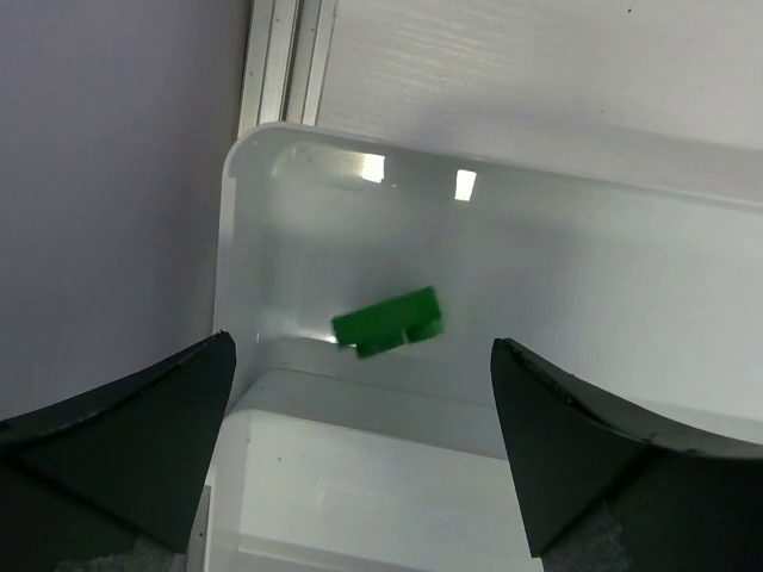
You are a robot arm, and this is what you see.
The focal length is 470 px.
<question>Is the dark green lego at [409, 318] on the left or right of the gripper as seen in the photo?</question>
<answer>From what I can see, right.</answer>
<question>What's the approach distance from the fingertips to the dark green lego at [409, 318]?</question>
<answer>The dark green lego at [409, 318] is 2.7 centimetres ahead.</answer>
